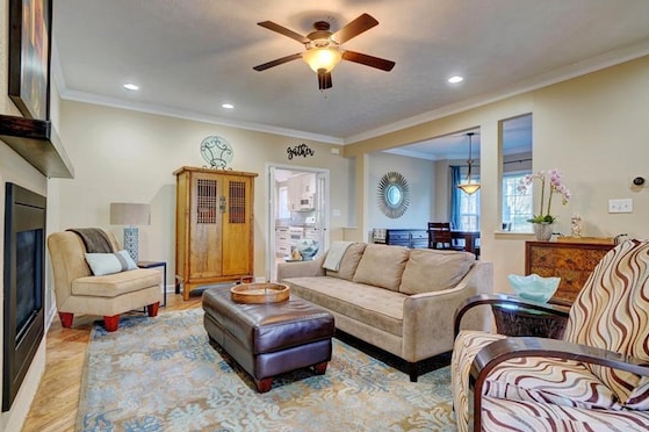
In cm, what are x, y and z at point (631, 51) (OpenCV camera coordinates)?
(279, -149, 312)

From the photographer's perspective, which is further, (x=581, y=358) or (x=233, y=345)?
(x=233, y=345)

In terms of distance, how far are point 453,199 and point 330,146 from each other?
11.7 ft

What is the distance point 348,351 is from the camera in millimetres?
2767

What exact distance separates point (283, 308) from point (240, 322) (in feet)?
1.02

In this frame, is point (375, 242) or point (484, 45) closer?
point (484, 45)

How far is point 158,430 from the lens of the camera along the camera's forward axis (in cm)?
168

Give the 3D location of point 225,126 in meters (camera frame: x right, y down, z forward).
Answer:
(-1.57, -1.43, 5.36)

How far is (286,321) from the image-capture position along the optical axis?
2129 millimetres

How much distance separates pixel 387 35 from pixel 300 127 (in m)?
3.05

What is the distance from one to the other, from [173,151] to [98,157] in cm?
94

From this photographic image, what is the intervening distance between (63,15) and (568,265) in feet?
15.6

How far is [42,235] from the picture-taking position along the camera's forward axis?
6.78 feet

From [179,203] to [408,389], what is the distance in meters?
3.87

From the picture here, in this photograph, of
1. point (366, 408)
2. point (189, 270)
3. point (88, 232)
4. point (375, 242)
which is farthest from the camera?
point (375, 242)

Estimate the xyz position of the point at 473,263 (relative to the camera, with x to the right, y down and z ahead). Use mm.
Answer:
(1175, 373, 2681)

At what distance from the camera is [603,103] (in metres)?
3.32

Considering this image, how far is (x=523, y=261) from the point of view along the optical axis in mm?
3840

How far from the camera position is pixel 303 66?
3.49 metres

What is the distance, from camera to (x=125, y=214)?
13.4 ft

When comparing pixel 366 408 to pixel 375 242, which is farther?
pixel 375 242

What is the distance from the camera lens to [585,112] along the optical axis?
3.44 metres

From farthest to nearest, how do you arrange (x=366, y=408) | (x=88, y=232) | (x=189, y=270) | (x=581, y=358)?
(x=189, y=270) → (x=88, y=232) → (x=366, y=408) → (x=581, y=358)
